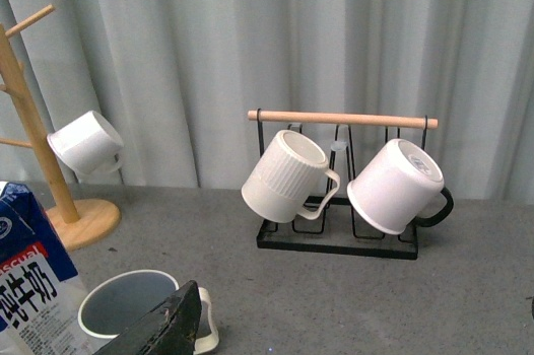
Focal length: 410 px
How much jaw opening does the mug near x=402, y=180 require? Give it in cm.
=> 10.8 cm, roughly.
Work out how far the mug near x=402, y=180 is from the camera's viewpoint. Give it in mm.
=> 464 mm or so.
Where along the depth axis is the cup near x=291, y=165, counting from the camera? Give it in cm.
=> Approximately 48.3 cm.
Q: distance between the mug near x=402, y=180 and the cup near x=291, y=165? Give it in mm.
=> I get 131 mm.
